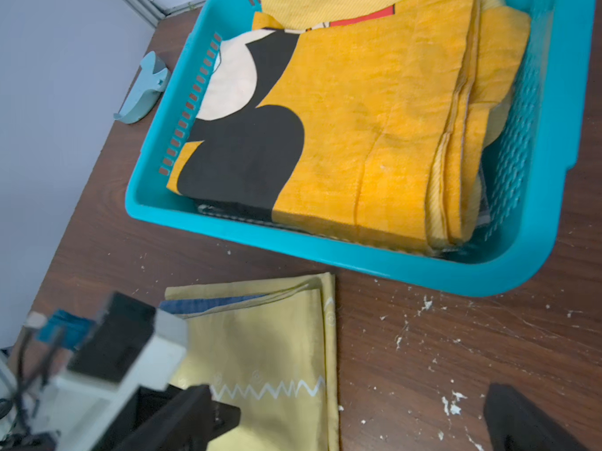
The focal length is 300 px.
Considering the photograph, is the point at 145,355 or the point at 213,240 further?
the point at 213,240

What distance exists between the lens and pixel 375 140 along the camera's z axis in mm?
212

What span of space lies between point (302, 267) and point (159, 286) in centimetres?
22.0

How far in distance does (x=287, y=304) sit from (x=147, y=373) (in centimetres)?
14.5

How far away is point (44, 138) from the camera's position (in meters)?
0.59

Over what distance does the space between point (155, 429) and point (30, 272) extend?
2.319ft

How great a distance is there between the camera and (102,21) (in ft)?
2.08

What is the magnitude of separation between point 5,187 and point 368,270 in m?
0.68

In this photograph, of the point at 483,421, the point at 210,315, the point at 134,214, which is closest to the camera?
the point at 483,421

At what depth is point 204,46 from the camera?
35.9 centimetres

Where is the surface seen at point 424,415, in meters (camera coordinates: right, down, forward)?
(0.092, 0.132, 0.210)

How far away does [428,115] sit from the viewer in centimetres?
19.5

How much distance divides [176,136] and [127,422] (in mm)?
250

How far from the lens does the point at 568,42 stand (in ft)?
0.46

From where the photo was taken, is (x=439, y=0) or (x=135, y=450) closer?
(x=135, y=450)

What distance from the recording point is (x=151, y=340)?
167 mm

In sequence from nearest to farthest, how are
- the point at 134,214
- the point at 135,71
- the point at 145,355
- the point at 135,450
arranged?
the point at 135,450 → the point at 145,355 → the point at 134,214 → the point at 135,71

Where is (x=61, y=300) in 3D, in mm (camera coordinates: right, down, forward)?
(-402, 120, 542)

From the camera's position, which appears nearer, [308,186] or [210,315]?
[308,186]

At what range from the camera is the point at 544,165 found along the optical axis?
0.420ft

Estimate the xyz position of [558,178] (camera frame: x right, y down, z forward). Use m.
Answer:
(0.116, -0.020, 0.123)

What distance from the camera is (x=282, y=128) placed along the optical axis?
27.6 centimetres

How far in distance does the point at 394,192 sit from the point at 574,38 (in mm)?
114
